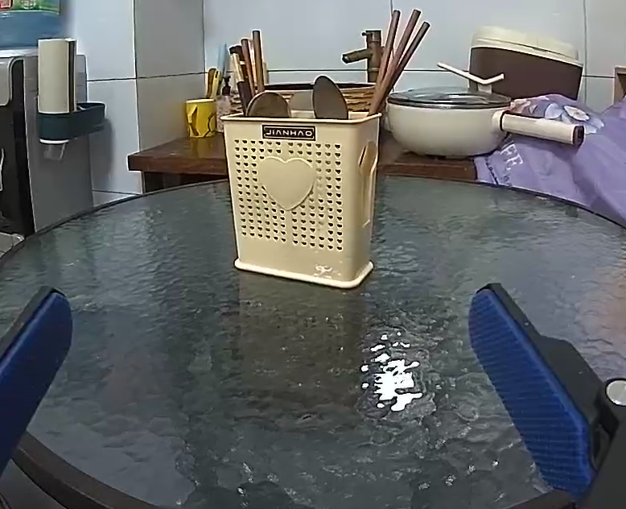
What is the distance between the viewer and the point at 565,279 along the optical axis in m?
0.46

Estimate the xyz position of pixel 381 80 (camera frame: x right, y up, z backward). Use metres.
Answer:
(0.066, 0.159, -0.439)

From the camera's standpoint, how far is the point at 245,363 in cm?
35.5

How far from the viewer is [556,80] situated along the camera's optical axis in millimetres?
1063

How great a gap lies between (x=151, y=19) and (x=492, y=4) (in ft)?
3.16

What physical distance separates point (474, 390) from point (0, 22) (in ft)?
3.91

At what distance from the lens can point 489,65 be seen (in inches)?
43.26

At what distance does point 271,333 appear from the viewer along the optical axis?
0.40m

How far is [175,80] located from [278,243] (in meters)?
1.01

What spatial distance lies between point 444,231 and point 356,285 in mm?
194

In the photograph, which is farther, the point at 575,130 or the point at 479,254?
the point at 575,130

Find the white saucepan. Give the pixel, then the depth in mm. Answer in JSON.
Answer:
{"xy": [446, 122], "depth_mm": 954}

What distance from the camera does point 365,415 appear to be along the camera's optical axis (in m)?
0.30

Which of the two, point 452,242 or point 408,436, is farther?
point 452,242

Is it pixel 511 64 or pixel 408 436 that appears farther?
pixel 511 64

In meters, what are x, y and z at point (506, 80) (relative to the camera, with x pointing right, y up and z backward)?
(0.479, 0.396, -1.085)

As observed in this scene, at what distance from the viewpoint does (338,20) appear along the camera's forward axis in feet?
4.38

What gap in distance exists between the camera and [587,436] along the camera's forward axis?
2.96 inches
